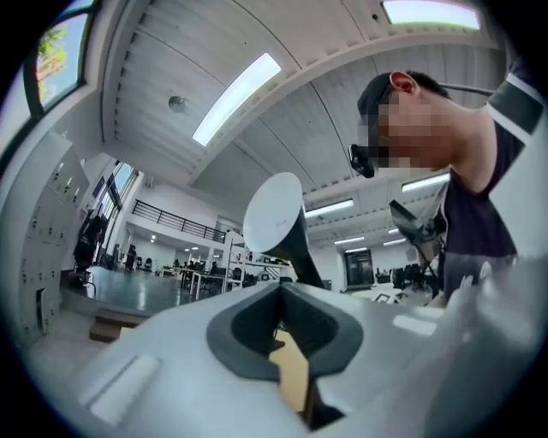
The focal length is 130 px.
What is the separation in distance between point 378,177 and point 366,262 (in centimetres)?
546.4

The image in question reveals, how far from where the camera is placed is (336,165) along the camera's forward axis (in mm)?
1927

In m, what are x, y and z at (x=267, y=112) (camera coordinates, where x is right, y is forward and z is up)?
(-0.112, 1.234, 1.227)

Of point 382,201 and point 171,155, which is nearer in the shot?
point 171,155

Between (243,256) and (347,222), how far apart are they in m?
3.153

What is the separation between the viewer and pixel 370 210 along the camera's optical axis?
3.134 metres

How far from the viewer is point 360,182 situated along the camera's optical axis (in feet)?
6.755

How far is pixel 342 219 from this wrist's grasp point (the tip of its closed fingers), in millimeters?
4197

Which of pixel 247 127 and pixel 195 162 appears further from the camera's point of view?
pixel 195 162

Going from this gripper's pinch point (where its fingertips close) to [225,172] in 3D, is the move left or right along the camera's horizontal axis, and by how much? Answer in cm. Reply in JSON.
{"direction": "left", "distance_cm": 93.4}

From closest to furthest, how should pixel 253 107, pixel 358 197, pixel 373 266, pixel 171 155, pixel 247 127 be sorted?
pixel 253 107
pixel 247 127
pixel 171 155
pixel 358 197
pixel 373 266

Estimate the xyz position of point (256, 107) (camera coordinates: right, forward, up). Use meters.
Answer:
(-0.214, 1.073, 1.149)

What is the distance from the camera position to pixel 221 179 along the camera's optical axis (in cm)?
230.8

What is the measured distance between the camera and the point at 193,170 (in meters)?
2.081

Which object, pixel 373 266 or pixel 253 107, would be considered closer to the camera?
pixel 253 107

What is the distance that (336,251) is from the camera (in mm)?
5421

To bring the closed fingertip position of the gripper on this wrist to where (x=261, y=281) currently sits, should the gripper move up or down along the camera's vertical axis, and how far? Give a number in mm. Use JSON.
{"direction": "down", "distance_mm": 1396}

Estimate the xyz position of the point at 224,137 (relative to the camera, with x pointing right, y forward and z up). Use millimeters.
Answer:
(-647, 1373, 1011)

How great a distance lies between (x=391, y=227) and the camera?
13.073 ft

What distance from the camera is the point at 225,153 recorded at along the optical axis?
1.770 metres

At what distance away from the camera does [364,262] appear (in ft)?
18.654

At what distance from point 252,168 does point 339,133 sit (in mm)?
1434

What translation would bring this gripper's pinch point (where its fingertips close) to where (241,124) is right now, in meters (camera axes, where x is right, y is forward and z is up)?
(-0.416, 1.126, 1.122)

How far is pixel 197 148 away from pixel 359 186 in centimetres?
280.0

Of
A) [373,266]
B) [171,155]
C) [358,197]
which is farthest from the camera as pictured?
[373,266]

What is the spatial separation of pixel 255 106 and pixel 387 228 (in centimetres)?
555.6

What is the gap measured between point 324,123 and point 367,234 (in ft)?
15.416
